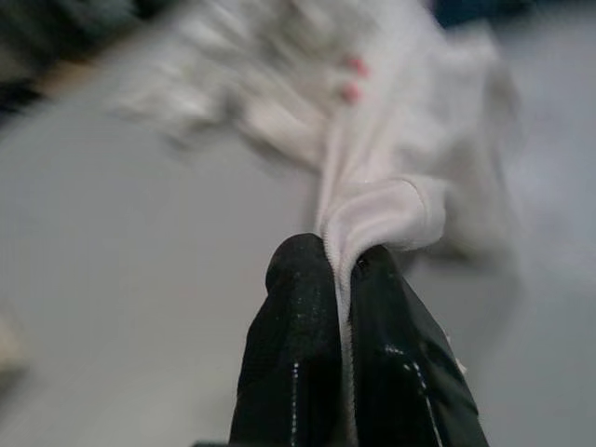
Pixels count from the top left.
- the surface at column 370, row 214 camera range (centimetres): 9
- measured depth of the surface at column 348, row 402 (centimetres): 6
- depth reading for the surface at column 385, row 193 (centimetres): 9
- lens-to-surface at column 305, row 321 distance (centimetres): 6
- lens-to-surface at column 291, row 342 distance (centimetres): 6
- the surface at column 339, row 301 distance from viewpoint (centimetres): 7
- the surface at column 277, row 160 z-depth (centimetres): 23
